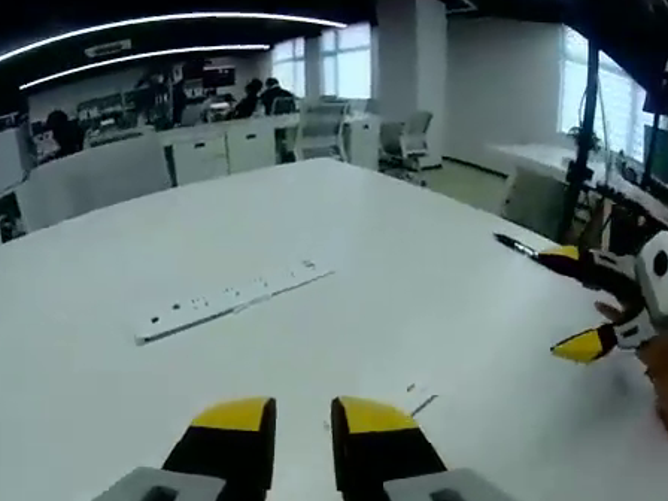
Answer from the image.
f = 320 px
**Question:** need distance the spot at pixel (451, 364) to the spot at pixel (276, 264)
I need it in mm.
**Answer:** About 334mm, straight-line.

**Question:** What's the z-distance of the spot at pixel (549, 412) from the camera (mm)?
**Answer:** 233mm or so.

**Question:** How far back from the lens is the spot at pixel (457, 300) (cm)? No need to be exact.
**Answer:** I'd say 42cm.

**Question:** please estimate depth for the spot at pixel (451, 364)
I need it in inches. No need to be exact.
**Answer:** It's 12in away.

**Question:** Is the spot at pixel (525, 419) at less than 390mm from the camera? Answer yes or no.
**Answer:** yes

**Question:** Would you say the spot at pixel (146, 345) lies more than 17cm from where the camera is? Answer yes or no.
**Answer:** yes

